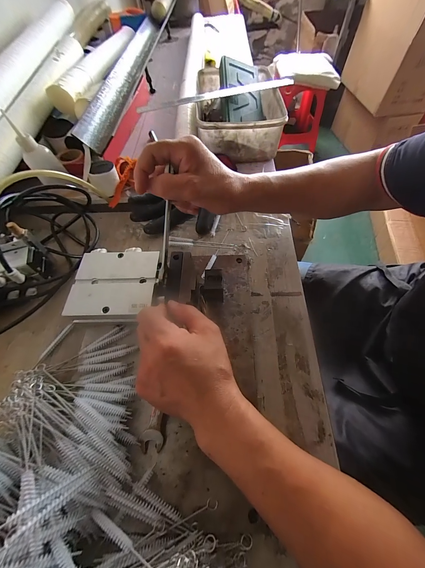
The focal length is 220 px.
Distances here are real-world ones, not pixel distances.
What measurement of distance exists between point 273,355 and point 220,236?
8.51 inches

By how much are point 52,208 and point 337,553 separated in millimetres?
610

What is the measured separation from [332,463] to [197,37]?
1.514m

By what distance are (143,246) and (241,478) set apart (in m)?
0.342

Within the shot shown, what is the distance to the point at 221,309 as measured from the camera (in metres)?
0.315

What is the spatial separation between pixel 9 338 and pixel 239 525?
0.365 meters

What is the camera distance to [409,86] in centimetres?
124.1

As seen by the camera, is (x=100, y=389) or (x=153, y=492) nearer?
(x=153, y=492)

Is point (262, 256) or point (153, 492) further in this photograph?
point (262, 256)

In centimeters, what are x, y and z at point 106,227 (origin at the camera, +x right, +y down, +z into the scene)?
(-19.6, -10.6, 43.0)

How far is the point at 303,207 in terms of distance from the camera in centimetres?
33.5

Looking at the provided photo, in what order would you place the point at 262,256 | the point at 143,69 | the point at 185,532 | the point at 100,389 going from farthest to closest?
1. the point at 143,69
2. the point at 262,256
3. the point at 100,389
4. the point at 185,532

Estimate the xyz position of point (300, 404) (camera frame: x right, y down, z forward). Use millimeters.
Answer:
(105, 141, 260)

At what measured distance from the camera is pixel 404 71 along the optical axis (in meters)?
1.186

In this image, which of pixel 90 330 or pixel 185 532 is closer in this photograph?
pixel 185 532

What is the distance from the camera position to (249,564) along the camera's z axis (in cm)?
19.6

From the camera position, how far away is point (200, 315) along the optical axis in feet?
0.818

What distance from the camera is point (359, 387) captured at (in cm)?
41.2

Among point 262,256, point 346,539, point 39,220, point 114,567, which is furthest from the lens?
point 39,220

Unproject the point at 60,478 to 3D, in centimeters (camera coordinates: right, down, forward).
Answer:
(-12.9, 16.6, 20.1)

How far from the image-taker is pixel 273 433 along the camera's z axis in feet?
0.682

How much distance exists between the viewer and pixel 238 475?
0.196 meters

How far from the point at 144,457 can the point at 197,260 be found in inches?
9.98
